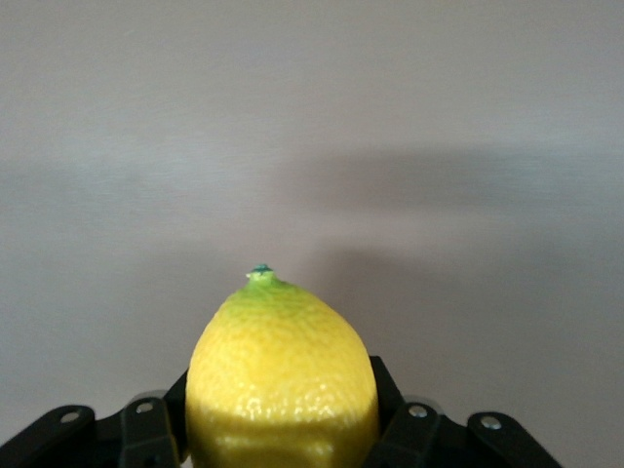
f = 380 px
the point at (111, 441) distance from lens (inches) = 4.2
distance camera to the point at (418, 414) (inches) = 4.3
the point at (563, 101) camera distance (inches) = 7.6
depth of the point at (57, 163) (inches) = 8.1
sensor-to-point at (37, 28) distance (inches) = 7.7
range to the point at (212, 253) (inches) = 8.3
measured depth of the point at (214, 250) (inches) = 8.3
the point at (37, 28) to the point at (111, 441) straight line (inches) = 8.2
